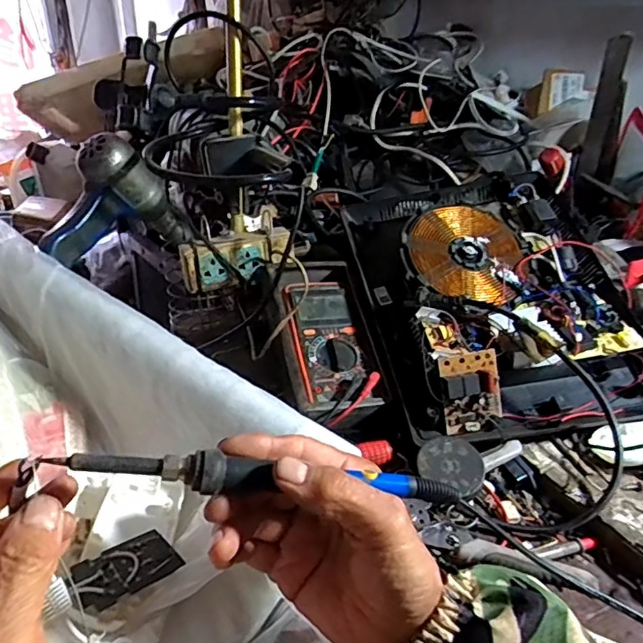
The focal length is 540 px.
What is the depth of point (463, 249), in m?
0.643
